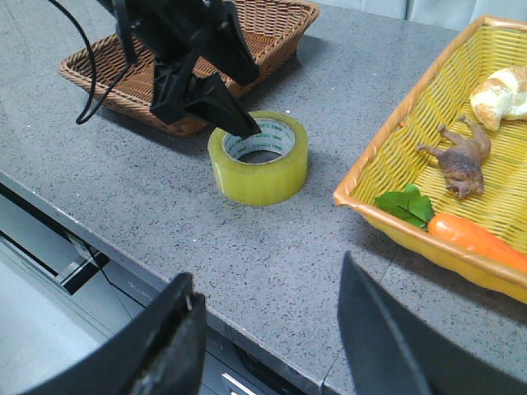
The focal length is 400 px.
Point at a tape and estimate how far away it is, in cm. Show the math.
Pixel: (268, 183)
Edges: (211, 158), (306, 158)
Span in the image = 306 - 211 = 95 px
Actual span ≈ 10.3 cm
Depth = focal length × actual span / span in the image = 400 × 10.3 / 95 = 43.4 cm
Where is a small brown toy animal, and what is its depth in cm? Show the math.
Pixel: (459, 162)
Edges: (439, 126), (483, 183)
Span in the image = √((483 - 439)² + (183 - 126)²) = 72 px
Actual span ≈ 7.5 cm
Depth = focal length × actual span / span in the image = 400 × 7.5 / 72 = 41.7 cm
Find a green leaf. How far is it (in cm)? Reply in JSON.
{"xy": [407, 205], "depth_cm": 35.8}
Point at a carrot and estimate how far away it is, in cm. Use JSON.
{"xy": [454, 230], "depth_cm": 34.7}
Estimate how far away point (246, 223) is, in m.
0.429
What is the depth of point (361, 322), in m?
0.083
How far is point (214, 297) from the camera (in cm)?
36.9
